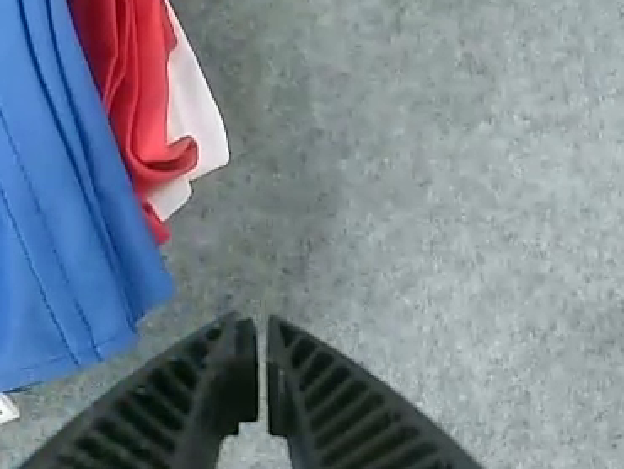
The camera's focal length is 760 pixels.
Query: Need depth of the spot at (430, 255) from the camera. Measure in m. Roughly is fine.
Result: roughly 0.32 m
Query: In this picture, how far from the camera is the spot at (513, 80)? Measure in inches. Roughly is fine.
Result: roughly 13 in
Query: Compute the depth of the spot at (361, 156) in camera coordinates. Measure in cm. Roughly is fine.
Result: roughly 31 cm
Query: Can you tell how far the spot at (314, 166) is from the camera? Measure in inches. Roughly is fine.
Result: roughly 12 in
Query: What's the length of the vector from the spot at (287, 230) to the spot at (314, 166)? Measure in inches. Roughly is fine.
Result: roughly 1 in
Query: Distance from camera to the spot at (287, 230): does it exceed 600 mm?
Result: no
